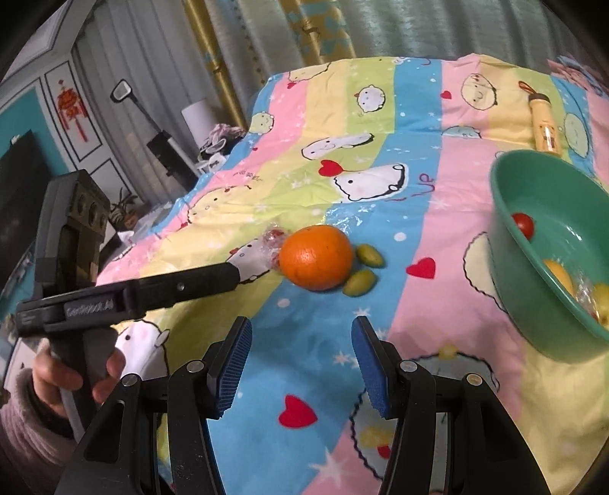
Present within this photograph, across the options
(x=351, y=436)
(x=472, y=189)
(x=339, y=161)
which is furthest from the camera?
(x=339, y=161)

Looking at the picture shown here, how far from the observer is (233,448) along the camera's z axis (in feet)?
0.413

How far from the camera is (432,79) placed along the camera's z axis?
14.49 inches

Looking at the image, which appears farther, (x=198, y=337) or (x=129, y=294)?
(x=198, y=337)

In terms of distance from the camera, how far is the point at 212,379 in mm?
69

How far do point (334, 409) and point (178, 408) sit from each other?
115 mm

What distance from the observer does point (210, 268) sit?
5.34 inches

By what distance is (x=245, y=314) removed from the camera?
0.719 feet

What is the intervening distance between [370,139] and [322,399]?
0.472 metres

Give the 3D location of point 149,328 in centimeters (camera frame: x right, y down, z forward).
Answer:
(-18.9, 8.3, 23.7)

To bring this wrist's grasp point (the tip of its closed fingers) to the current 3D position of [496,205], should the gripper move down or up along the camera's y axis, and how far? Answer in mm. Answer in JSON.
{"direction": "up", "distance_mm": 74}

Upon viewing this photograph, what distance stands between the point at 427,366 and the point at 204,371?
14.2cm

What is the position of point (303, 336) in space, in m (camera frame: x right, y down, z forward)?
(0.001, 0.062, 0.186)

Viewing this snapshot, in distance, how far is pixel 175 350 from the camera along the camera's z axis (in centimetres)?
19.7

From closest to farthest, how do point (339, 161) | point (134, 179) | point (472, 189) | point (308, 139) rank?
point (472, 189) → point (339, 161) → point (308, 139) → point (134, 179)

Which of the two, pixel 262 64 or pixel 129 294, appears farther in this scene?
pixel 262 64

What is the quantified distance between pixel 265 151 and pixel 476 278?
56.8cm

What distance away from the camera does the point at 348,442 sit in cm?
11.5

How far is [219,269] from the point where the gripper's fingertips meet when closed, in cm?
6.2

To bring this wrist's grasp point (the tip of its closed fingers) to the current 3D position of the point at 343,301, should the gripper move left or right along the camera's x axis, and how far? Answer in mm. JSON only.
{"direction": "right", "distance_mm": 34}

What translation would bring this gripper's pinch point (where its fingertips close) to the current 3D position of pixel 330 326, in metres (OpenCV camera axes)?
(0.022, 0.017, 0.057)

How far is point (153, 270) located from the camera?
32.2 centimetres

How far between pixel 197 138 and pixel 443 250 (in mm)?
1303

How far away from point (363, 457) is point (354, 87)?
687 millimetres

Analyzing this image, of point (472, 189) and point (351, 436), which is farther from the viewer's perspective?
point (472, 189)

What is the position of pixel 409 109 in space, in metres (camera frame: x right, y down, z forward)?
(0.258, -0.366, 0.438)

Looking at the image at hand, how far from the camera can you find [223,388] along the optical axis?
0.072 metres
